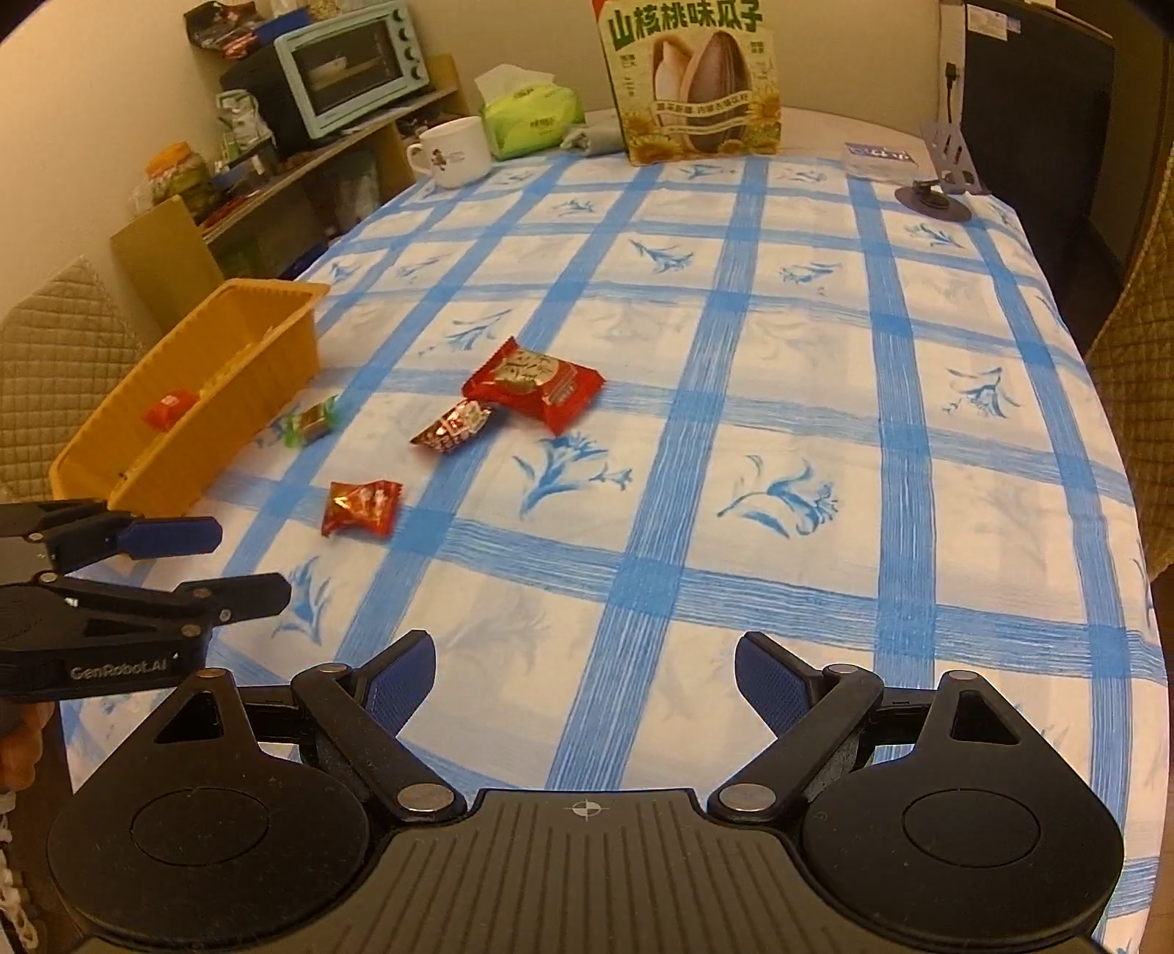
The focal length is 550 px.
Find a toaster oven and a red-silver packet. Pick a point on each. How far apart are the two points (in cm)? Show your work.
Toaster oven: pixel (344, 66), depth: about 91.6 cm
Red-silver packet: pixel (451, 428), depth: about 30.1 cm
Difference across the image: about 115.3 cm
Depth difference = 91.6 - 30.1 = 61.5 cm
Total distance = sqrt(difference across the image^2 + depth difference^2) = sqrt(115.3^2 + 61.5^2) = 130.7 cm
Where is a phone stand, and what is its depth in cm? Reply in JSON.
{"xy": [942, 180], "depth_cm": 37.3}
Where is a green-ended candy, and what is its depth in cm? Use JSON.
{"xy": [312, 420], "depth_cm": 33.9}
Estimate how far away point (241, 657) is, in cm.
25.0
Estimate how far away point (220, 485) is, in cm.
34.2
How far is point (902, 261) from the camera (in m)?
0.362
